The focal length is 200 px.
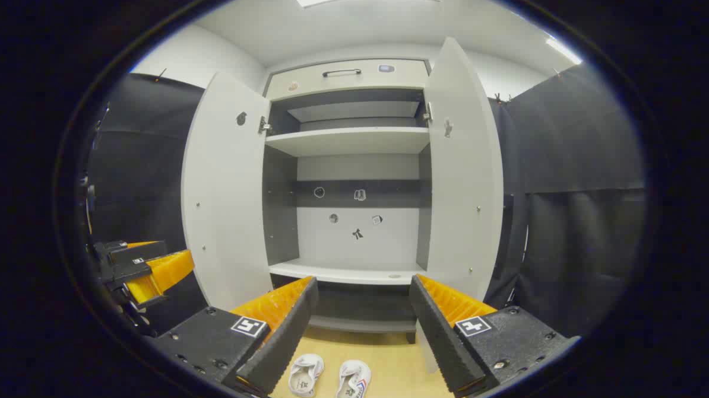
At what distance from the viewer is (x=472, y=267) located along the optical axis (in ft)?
0.690

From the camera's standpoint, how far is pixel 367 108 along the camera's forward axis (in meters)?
0.619

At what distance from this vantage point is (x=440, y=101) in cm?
32.6

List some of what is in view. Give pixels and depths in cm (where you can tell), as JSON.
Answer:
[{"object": "shoe cabinet", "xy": [353, 165], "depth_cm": 72.2}, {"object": "wooden floor", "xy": [394, 367]}]

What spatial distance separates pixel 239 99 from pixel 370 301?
863 millimetres

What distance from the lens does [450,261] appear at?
0.968ft

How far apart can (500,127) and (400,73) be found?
0.892m

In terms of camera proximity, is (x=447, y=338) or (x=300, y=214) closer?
(x=447, y=338)

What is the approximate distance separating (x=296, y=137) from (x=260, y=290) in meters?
0.517

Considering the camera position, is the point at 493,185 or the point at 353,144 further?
the point at 353,144

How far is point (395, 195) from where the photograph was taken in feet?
2.286

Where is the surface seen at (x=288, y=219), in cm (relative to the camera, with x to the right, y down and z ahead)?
(-24.9, 8.5, 68.5)

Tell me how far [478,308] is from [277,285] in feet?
2.063

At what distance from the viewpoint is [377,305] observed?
0.598m

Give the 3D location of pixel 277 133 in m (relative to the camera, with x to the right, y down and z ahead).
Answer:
(-0.262, -0.253, 0.572)

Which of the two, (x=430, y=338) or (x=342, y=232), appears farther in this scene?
(x=342, y=232)

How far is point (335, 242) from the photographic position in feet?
2.428

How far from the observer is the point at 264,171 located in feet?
1.712
